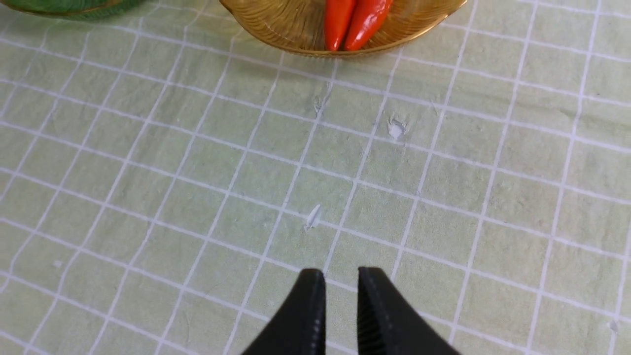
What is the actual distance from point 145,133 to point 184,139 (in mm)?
37

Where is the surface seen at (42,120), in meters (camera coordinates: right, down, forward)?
(-0.256, -0.059, 0.406)

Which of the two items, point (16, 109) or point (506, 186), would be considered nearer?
point (506, 186)

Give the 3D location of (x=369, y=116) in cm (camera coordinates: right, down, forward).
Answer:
(3.6, -5.6, 36.4)

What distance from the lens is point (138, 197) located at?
0.367 m

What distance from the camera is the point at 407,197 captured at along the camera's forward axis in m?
0.337

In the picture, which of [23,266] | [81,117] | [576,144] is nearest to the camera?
[576,144]

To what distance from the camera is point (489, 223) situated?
323 mm

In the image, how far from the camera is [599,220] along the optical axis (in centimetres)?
31.3

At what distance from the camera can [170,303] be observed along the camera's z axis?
0.334 m

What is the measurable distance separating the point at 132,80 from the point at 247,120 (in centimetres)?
12.0

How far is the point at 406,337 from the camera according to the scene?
80mm

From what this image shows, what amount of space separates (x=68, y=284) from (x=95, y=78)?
0.188m

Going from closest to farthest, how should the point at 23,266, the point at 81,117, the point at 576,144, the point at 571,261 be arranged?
the point at 571,261
the point at 576,144
the point at 23,266
the point at 81,117

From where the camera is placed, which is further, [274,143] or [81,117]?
[81,117]

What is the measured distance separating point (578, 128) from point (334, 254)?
0.675ft

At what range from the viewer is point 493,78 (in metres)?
0.360

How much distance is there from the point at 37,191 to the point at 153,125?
0.112 metres

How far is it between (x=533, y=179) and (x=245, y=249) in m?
0.220

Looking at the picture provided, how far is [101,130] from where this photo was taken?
0.394 metres

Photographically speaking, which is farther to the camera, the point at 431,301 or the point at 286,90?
the point at 286,90

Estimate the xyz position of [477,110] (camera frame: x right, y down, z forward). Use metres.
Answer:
(0.120, -0.059, 0.352)

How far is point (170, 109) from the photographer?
0.392m
